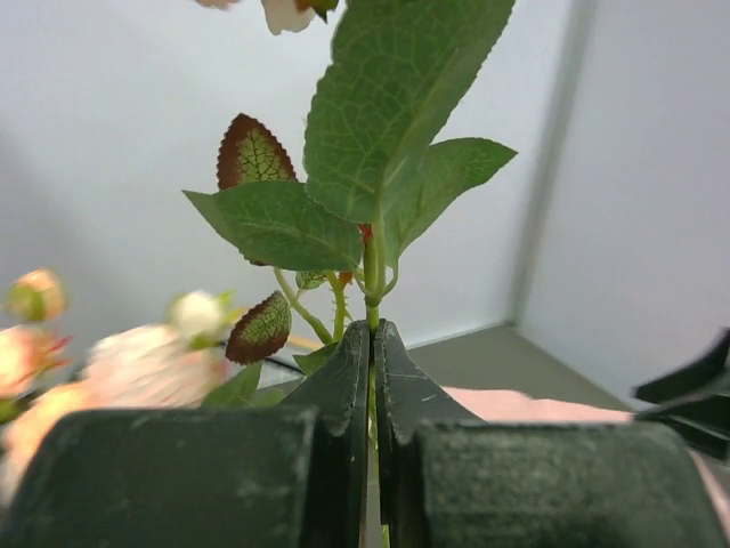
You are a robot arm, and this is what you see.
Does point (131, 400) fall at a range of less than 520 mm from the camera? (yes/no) yes
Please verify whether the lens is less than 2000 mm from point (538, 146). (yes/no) yes
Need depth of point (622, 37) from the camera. The depth is 883 mm.
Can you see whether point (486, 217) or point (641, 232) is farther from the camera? Point (486, 217) is farther.
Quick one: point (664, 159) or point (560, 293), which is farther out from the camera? Point (560, 293) sits farther back.
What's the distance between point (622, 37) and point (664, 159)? Roughly 263 mm.
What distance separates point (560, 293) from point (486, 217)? I get 271 mm.
